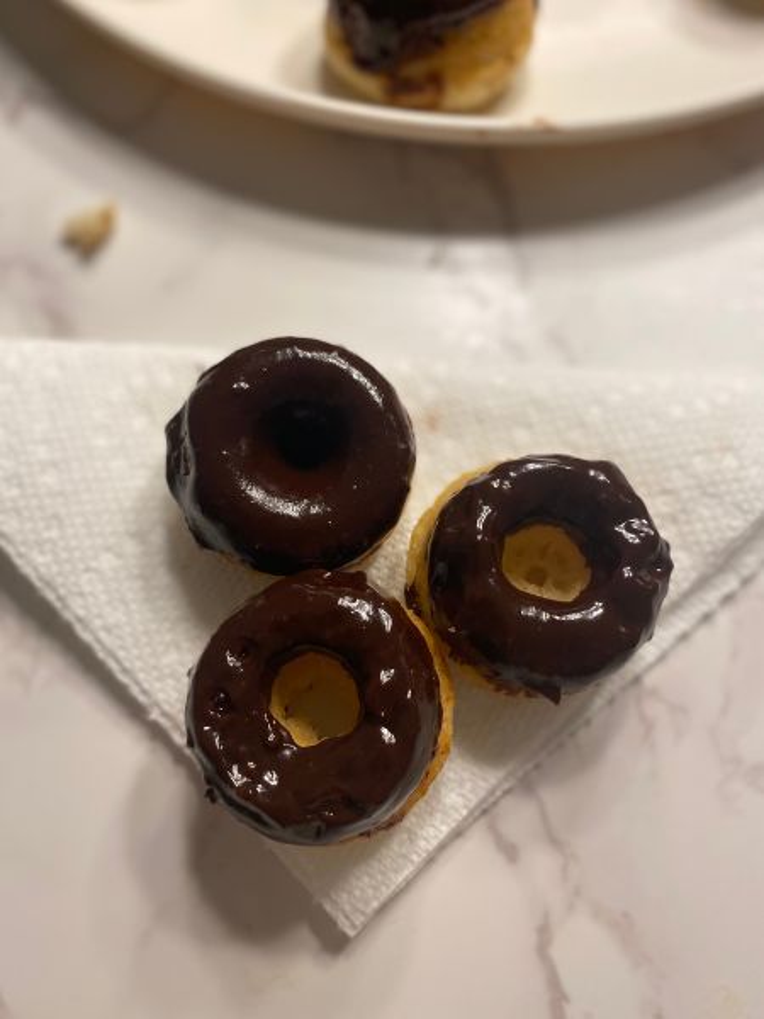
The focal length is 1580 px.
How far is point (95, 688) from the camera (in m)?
0.36
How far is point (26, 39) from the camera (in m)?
0.42
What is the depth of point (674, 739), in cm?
36.0
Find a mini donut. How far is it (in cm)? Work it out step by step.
Position in the image: (320, 710)
Edges: (275, 839), (360, 574)
Size in pixels = sqrt((360 - 275)**2 + (839 - 574)**2) = 278 px
Real size ~ 5.6 cm
Depth = focal length * real size / size in pixels = 1580 * 5.6 / 278 = 31.8 cm
